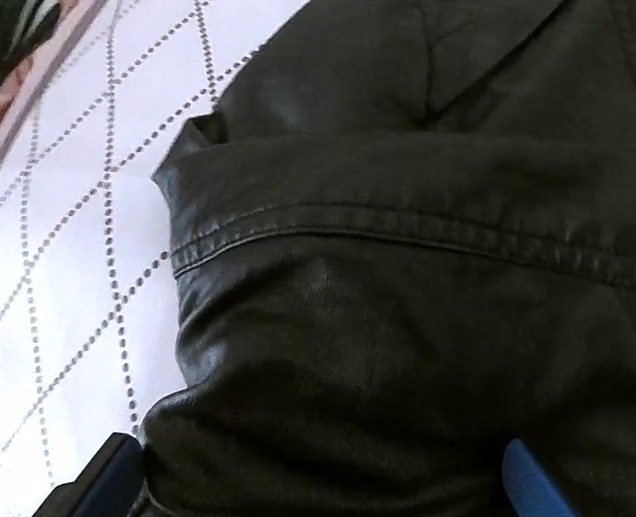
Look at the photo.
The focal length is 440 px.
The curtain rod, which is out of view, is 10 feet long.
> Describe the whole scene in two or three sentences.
A dark, leather-like garment with a stitched seam lies folded on a white fabric surface patterned with crossing dotted lines. Parts of a gripper show at the bottom edge, one dark and one blue. A bit of something with green and reddish colours is visible in the top left corner.
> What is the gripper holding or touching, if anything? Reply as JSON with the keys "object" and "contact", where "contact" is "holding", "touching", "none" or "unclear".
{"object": "dark leather-like garment", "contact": "unclear"}
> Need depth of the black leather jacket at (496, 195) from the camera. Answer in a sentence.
From the viewpoint of this photo, the black leather jacket at (496, 195) is 8.5 cm away.
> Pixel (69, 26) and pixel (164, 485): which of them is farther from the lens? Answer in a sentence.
Between pixel (69, 26) and pixel (164, 485), the object deeper in the scene is pixel (69, 26).
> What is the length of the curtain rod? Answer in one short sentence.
The curtain rod is 10 feet long.
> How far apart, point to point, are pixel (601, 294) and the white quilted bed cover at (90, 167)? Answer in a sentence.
Measured point to point, pixel (601, 294) and the white quilted bed cover at (90, 167) are 18.8 cm apart.
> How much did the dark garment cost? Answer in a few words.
Can't tell from the photo.
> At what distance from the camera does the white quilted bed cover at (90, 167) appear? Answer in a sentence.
The white quilted bed cover at (90, 167) is at a depth of 16.8 cm.
